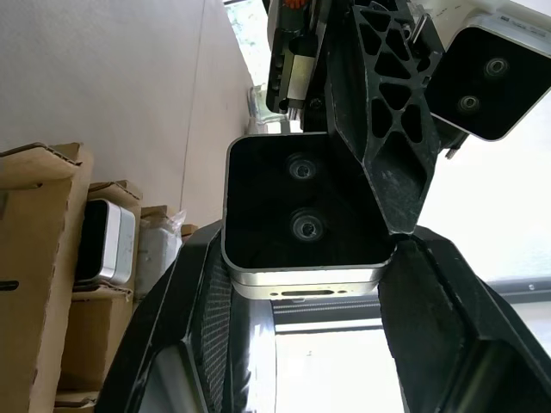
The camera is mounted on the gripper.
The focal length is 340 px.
Find the distance between pixel (53, 101) and the camera. Roughly is fine.
=> 20 cm
How far is pixel (418, 64) from pixel (312, 63)? Roughly is fine.
=> 3 cm
Which one is closer up, pixel (312, 180) or pixel (436, 292)?
=> pixel (436, 292)
